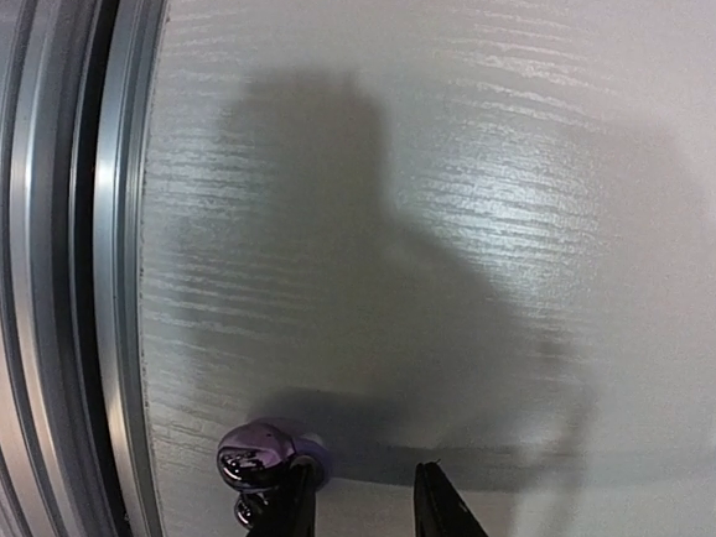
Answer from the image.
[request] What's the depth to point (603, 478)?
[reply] 92mm
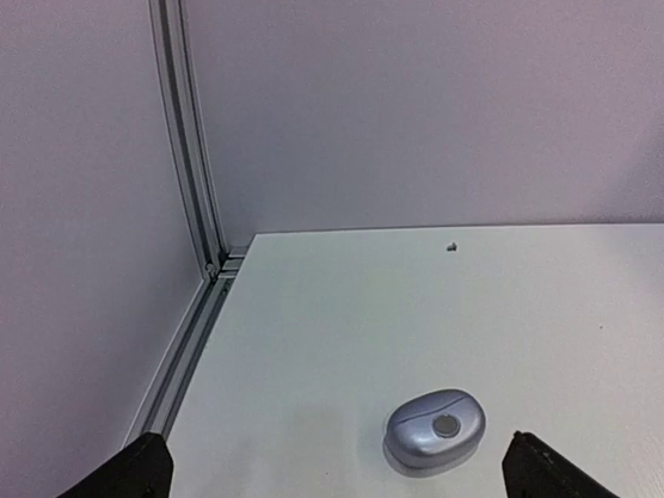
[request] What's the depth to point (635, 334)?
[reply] 291mm
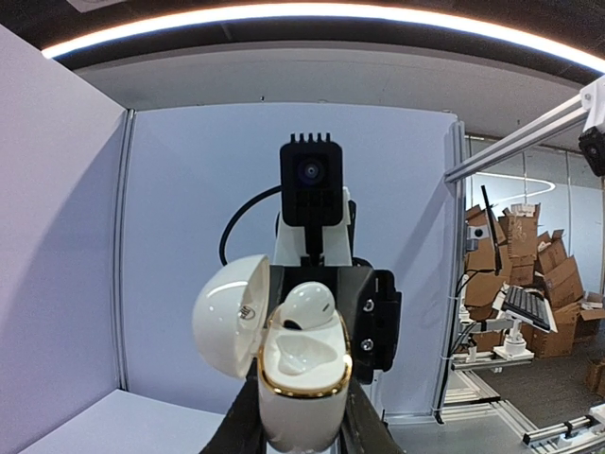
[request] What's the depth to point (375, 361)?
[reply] 174mm
